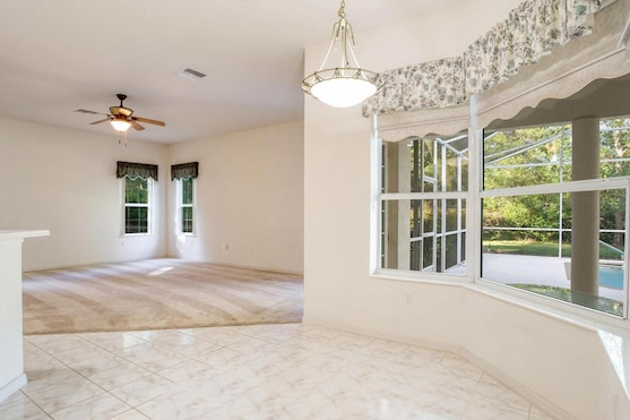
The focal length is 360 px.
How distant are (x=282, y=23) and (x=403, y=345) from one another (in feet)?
10.1

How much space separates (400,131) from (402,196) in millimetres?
587

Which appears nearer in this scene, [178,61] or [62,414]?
[62,414]

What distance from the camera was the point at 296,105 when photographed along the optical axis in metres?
5.84

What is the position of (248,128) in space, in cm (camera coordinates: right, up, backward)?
(-138, 169, -750)

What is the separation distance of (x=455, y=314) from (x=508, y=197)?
104 centimetres

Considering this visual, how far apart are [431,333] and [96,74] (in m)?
4.80

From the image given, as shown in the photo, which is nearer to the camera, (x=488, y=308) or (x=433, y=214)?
(x=488, y=308)

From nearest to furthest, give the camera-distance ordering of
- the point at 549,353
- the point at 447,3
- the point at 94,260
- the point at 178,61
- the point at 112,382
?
1. the point at 549,353
2. the point at 112,382
3. the point at 447,3
4. the point at 178,61
5. the point at 94,260

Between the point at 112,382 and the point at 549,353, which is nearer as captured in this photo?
the point at 549,353

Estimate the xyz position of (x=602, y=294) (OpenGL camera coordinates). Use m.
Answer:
(1.62, -0.48, -1.96)

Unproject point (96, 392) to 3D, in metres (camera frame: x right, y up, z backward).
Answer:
(-1.42, -1.19, -2.31)

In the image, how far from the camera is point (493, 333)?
2.52 metres

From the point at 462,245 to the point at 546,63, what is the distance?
1493 mm

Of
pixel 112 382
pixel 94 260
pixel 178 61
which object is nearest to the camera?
pixel 112 382

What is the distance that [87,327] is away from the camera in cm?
361

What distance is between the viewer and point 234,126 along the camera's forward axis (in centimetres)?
729

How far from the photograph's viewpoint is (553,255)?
2339 mm

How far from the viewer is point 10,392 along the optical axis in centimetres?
227

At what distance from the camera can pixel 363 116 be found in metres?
3.32

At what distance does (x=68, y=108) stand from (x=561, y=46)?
6.69 meters

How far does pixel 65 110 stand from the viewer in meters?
6.05

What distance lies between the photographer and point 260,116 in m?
6.53
